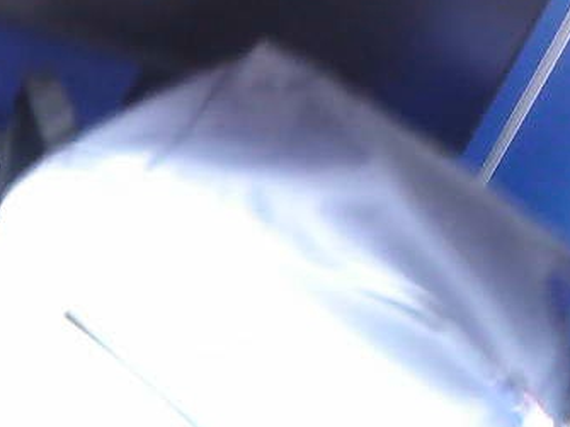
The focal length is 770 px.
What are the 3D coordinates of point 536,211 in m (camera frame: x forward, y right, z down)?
(0.993, 0.309, -0.001)

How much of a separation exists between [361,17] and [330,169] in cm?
24.6

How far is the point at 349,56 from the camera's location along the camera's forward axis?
72.1cm

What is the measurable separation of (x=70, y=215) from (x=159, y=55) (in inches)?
9.80

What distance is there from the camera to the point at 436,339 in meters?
0.447

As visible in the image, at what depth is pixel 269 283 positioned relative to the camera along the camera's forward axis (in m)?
0.436

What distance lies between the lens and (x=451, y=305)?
487 mm

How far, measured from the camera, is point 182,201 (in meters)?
0.464

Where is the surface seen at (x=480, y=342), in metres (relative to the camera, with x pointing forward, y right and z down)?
(0.480, 0.118, 0.079)

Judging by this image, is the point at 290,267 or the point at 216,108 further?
the point at 216,108

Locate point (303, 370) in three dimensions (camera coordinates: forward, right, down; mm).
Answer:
(400, 10, 81)

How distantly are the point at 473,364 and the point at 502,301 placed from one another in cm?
7.5

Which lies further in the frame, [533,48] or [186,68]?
[533,48]

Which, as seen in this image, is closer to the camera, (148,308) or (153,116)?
(148,308)

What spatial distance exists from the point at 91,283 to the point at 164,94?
0.761 ft

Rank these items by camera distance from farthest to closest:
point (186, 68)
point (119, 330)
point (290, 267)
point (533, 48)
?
1. point (533, 48)
2. point (186, 68)
3. point (290, 267)
4. point (119, 330)

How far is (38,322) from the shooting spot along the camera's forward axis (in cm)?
33.0

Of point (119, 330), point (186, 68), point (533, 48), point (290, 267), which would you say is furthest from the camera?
point (533, 48)

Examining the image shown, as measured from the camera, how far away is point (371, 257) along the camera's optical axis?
479 millimetres

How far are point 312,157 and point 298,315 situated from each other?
5.08 inches

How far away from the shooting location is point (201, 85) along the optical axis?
570 mm

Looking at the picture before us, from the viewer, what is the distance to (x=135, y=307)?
0.366 m

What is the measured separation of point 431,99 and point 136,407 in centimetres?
54.7
